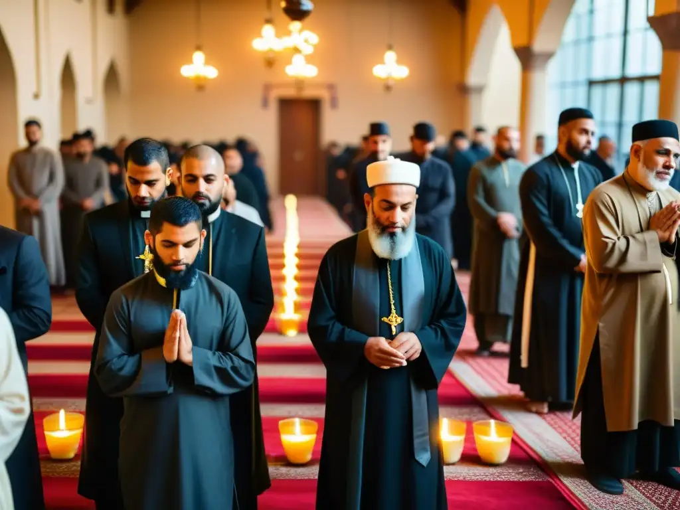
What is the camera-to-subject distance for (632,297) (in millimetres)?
4531

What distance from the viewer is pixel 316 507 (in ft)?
12.0

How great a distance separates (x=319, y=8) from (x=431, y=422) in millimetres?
19222

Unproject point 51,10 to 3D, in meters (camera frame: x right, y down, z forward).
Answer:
(-4.35, -3.68, 13.64)

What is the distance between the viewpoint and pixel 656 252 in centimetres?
440

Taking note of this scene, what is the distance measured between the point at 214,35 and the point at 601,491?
18700 millimetres

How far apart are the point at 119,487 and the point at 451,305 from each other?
1.46 metres

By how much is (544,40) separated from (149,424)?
36.4ft

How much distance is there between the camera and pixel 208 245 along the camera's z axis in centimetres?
387

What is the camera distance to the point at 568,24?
56.5 ft

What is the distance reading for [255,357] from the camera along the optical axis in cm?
389

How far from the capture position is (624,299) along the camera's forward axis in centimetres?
455

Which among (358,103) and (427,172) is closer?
(427,172)

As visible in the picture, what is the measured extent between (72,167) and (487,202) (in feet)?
17.4

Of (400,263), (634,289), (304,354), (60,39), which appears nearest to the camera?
(400,263)

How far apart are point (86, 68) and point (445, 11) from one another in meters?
8.96

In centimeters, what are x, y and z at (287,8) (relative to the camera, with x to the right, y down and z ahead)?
(-52, -242, 889)

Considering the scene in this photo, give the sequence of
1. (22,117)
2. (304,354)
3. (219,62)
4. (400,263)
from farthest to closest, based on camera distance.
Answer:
(219,62) → (22,117) → (304,354) → (400,263)

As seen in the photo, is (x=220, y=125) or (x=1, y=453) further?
(x=220, y=125)

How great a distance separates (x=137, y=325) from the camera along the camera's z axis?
315 cm

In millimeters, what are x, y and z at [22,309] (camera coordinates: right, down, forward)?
(-1204, 205, 3428)

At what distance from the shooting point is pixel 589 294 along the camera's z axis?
471 centimetres

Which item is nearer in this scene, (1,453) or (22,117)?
(1,453)
